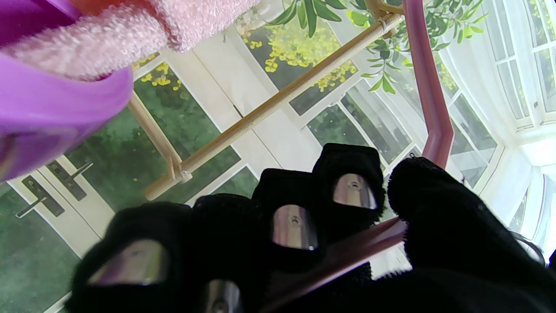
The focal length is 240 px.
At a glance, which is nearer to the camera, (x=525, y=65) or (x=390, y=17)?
(x=390, y=17)

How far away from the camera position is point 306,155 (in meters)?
0.463

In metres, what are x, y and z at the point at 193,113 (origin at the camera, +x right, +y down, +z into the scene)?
(-0.134, -0.080, 0.425)

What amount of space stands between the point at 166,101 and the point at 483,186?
2.299ft

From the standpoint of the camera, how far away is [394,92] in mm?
526

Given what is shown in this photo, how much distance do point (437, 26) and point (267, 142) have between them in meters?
0.455

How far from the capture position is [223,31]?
16.96 inches

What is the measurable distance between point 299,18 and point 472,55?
41.8cm

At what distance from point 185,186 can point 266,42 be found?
30.8 cm

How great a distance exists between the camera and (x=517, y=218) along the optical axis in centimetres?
55.6

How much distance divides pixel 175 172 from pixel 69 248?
0.854 ft

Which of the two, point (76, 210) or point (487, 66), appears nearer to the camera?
point (76, 210)

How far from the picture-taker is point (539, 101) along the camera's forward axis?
1.948 feet

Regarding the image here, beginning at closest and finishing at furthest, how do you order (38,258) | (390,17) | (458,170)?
(390,17), (38,258), (458,170)

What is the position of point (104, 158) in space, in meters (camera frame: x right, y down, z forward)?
(-0.264, 0.001, 0.379)

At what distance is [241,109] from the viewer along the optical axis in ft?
1.475

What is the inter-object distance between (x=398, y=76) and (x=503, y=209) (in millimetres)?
398

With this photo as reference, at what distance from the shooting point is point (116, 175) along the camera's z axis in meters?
0.384

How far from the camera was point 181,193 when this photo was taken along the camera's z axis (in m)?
0.409

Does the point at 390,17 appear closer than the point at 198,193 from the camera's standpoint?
Yes

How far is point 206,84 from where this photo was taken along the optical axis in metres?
0.432

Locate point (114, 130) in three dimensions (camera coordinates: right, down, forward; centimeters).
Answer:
(-24.8, -4.4, 38.0)

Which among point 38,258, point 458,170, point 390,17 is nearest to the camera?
point 390,17
